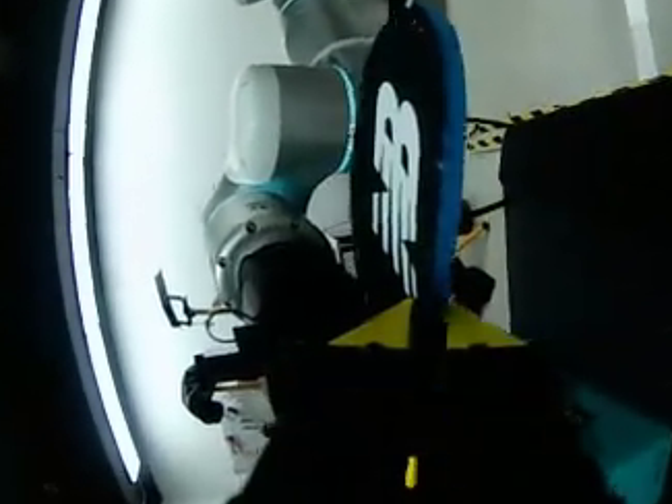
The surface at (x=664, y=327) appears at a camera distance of 39 cm.
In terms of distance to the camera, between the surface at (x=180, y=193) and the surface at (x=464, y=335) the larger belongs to the surface at (x=180, y=193).
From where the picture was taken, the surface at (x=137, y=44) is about 272 cm away.
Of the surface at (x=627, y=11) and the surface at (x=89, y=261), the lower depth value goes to the surface at (x=627, y=11).
